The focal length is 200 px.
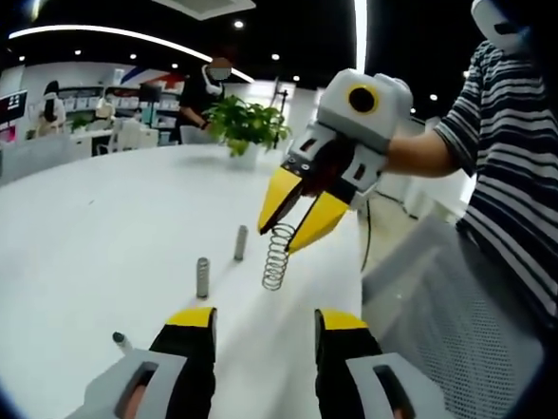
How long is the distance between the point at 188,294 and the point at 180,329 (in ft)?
0.53

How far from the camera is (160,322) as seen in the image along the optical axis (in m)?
0.16

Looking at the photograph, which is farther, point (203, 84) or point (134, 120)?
point (134, 120)

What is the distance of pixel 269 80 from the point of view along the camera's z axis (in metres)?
4.45

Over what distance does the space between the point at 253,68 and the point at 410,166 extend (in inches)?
211.80

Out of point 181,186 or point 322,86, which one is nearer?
point 181,186

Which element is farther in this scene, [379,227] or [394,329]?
[379,227]

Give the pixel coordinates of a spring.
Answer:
(275,257)

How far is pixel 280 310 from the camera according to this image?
0.741 feet

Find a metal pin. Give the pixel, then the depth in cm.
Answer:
(202,277), 20.0 cm

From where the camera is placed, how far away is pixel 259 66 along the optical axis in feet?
13.53

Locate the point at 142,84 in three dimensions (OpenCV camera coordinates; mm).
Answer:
(-2323, -2204, 2376)

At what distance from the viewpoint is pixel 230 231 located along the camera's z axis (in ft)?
1.23

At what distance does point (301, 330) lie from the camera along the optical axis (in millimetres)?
203

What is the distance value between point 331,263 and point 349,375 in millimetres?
309

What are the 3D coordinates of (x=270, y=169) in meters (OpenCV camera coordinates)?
(-0.040, -0.200, 0.997)

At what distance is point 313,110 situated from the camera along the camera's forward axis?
14.374 ft

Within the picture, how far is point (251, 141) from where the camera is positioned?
2.687ft

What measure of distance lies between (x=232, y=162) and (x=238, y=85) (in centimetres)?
494.2
